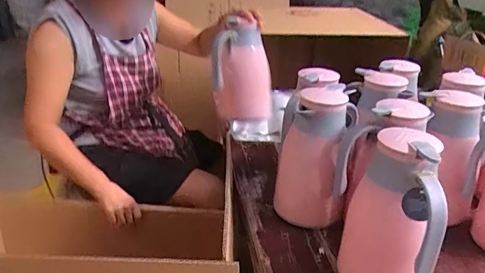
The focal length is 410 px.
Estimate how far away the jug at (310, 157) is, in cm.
82.5
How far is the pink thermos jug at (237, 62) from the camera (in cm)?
111.2
